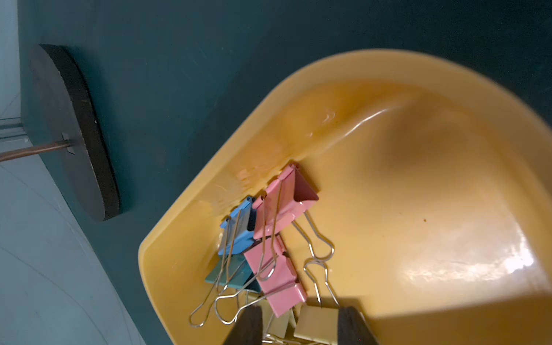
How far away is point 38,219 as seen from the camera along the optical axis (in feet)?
1.67

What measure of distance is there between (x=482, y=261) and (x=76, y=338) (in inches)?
25.79

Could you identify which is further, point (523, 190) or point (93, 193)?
point (93, 193)

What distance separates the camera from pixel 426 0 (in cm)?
10.1

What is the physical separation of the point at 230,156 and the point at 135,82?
198 millimetres

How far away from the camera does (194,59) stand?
191 mm

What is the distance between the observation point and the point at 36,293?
18.69 inches

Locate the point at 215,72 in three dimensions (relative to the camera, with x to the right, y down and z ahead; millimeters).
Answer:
(-42, -66, 182)

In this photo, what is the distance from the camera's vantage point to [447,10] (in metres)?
0.10

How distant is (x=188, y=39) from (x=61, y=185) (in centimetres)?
50.7

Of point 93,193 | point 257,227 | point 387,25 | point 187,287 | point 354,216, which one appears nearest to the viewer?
point 387,25

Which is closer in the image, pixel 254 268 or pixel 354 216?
pixel 354 216

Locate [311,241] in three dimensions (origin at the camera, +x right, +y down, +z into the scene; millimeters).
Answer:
(25, 44, 168)

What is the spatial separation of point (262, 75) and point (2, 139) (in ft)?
2.08

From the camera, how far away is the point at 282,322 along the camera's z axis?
17.8cm

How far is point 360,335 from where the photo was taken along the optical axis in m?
0.07

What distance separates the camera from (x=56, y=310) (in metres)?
0.48

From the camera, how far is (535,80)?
0.09 m

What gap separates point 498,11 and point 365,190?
8.7 centimetres

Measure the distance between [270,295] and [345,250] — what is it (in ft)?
0.21

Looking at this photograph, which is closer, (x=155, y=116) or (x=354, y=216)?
(x=354, y=216)

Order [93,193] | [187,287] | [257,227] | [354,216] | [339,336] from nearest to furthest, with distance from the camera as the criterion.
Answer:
1. [339,336]
2. [354,216]
3. [257,227]
4. [187,287]
5. [93,193]

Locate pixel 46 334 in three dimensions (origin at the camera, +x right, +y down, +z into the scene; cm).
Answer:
(-41.1, 27.4, 46.3)
